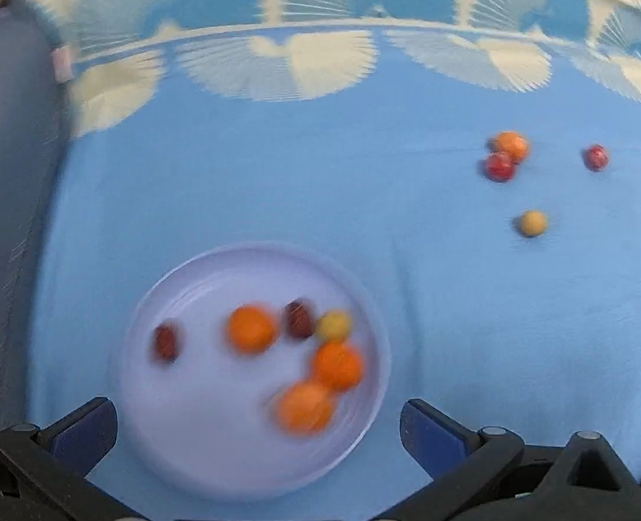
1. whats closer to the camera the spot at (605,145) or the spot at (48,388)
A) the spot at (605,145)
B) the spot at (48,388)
B
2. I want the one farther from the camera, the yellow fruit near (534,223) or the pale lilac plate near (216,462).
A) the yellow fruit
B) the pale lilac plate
A
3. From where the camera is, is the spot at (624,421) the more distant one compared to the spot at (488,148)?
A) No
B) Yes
A
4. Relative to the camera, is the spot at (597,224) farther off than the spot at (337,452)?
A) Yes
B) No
A
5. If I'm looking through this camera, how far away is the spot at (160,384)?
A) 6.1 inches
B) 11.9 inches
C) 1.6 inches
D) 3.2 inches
B
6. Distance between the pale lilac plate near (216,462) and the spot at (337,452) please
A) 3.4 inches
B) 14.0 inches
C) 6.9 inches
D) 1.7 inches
A
